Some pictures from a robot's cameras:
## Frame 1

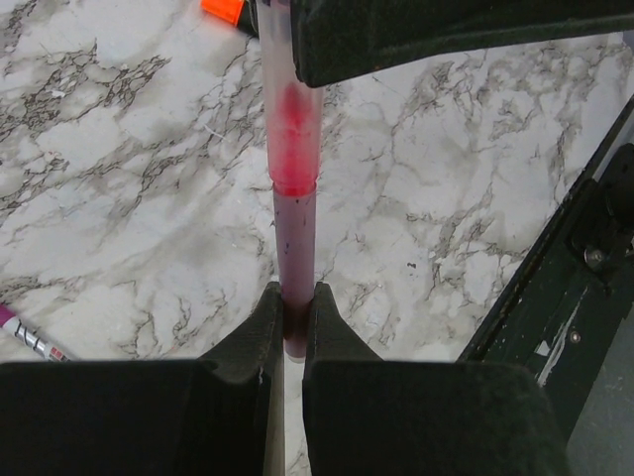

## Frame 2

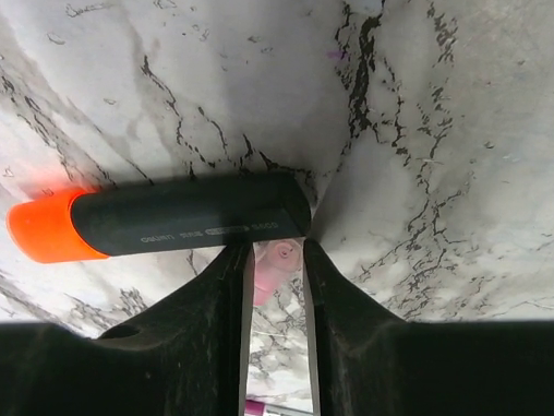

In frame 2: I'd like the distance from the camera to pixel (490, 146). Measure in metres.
About 0.096 meters

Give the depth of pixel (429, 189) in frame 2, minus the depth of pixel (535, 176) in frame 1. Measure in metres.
-0.338 meters

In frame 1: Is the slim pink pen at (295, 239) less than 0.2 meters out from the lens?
Yes

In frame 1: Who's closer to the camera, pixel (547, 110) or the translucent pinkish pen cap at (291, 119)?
The translucent pinkish pen cap at (291, 119)

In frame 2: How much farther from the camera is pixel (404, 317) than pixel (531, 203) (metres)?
About 0.074 meters

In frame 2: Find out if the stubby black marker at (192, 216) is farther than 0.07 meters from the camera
Yes

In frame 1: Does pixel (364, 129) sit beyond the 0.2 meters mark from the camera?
Yes

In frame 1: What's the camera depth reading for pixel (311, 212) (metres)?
About 0.105 meters

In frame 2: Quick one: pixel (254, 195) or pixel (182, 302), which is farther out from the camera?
Pixel (254, 195)

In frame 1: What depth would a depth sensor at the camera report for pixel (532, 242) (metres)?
About 0.427 meters

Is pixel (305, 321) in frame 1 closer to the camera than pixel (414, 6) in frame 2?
No

